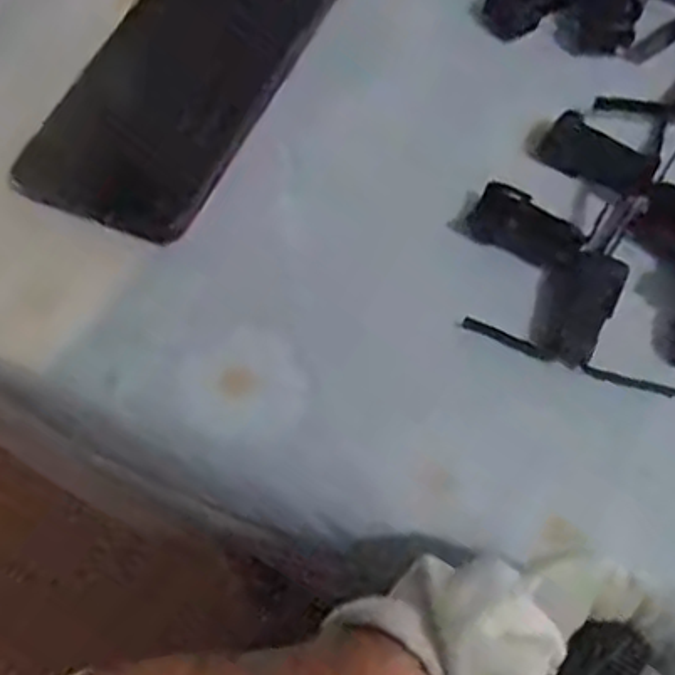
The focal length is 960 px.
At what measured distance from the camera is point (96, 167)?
421 millimetres

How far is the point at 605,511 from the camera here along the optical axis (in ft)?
1.107

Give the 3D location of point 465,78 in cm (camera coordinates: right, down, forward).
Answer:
(5.7, -11.0, 43.7)

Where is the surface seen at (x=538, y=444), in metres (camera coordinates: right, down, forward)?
(0.076, 0.040, 0.356)

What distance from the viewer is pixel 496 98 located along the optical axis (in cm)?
43.1

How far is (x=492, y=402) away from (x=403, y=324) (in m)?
0.047

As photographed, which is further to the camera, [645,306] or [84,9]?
[84,9]

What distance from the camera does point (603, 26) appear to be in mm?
447

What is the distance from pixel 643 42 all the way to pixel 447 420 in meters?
0.205

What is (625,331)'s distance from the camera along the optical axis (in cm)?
37.3

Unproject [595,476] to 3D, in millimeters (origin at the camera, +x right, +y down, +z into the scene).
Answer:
(95, 51, 346)

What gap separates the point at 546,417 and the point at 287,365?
3.97 inches

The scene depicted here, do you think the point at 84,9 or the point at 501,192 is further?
the point at 84,9

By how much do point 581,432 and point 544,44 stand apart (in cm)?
18.9

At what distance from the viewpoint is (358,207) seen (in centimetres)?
40.3

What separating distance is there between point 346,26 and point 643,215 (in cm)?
16.1

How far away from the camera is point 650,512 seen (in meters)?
0.335

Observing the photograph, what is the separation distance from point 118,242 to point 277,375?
9.1cm

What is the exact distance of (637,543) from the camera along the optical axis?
328 mm

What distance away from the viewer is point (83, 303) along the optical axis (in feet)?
1.306
